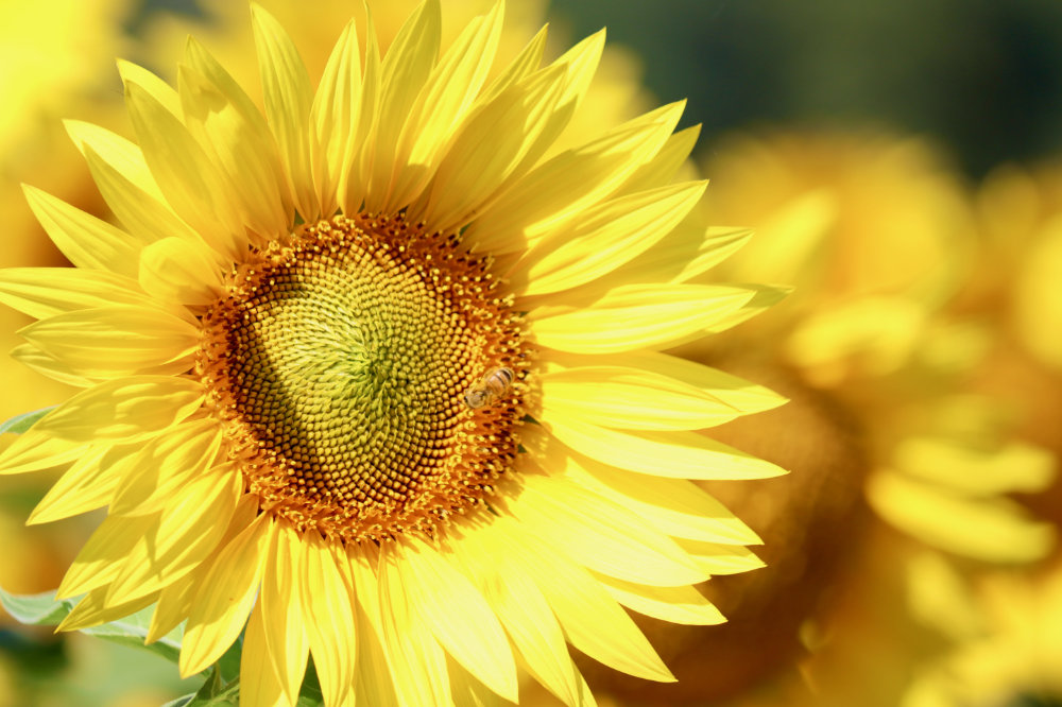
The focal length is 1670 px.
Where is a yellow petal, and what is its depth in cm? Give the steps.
Position in the image: (662, 451)
Edge pixels: (543, 421), (783, 472)
Apparent size = √((783 − 543)² + (472 − 421)²) = 245 px
Real size ≈ 5.6 cm
Depth = focal length × real size ÷ apparent size = 1670 × 5.6 ÷ 245 = 38.2 cm
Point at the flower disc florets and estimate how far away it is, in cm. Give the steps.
Position in the image: (362, 377)
Edge pixels: (298, 230), (432, 527)
Apparent size = √((432 − 298)² + (527 − 230)²) = 326 px
Real size ≈ 7.5 cm
Depth = focal length × real size ÷ apparent size = 1670 × 7.5 ÷ 326 = 38.4 cm
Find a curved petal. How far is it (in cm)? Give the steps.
Position in the image: (636, 316)
Edge pixels: (534, 333), (753, 295)
Apparent size = √((753 − 534)² + (333 − 295)²) = 222 px
Real size ≈ 5.1 cm
Depth = focal length × real size ÷ apparent size = 1670 × 5.1 ÷ 222 = 38.4 cm
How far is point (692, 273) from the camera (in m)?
0.379
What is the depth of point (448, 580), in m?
0.389
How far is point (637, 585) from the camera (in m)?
0.383
